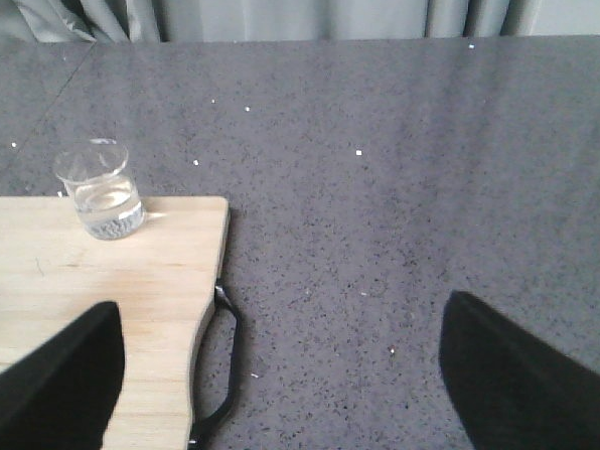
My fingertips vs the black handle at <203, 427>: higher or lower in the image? Higher
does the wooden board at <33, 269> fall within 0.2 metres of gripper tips No
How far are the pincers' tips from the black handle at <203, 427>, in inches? 7.2 inches
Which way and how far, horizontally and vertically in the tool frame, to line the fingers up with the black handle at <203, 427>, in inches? Left 1.7 inches and down 5.5 inches
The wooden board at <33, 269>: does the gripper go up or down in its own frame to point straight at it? Down
